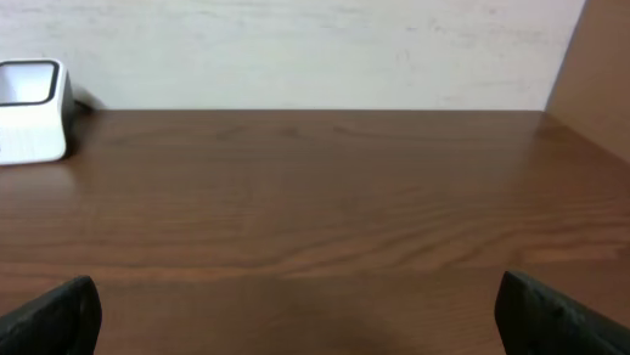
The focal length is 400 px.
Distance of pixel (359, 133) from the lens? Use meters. Maybe 0.562 m.
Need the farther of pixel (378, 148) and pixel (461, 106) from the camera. It would be pixel (461, 106).
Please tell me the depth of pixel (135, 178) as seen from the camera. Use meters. Its depth is about 0.421 m.
